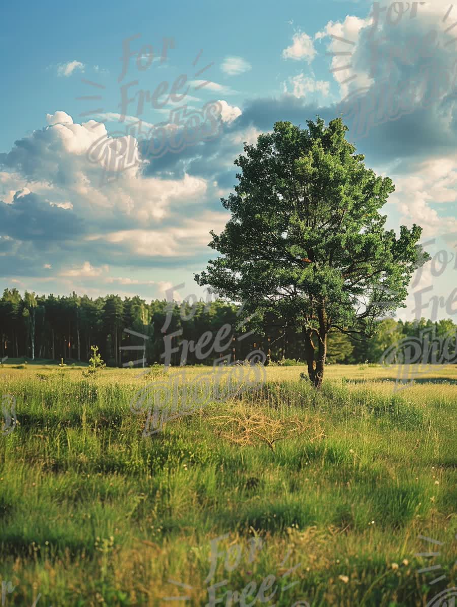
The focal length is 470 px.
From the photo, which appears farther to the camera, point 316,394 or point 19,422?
point 316,394

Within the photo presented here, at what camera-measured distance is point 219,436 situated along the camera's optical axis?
406 inches

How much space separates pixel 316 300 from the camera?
18.3 metres

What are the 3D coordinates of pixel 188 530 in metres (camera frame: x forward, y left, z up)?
(5.84, 0.51, -2.85)

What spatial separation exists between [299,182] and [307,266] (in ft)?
11.1

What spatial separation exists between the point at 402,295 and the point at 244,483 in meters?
13.6

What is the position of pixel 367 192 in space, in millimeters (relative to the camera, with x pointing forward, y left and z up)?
(19562, -5849, 4645)

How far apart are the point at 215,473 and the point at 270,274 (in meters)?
10.8

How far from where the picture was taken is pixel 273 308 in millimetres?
19094

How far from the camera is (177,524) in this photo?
5.98 m

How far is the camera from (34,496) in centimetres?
673

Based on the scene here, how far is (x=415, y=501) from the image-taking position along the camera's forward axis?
284 inches

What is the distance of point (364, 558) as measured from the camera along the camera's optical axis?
5.31 m

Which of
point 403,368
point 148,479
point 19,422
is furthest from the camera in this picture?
point 403,368

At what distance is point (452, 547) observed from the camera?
5.92 metres

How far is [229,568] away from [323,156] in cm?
1533

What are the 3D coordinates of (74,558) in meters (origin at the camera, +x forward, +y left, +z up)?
(5.19, 1.71, -2.84)

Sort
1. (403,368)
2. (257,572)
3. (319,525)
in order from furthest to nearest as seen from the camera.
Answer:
(403,368)
(319,525)
(257,572)

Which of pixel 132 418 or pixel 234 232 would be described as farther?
pixel 234 232

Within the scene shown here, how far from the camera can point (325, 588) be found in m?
4.73

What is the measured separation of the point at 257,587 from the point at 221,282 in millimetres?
15534

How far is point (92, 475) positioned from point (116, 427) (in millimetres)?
2806

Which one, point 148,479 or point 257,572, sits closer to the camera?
point 257,572
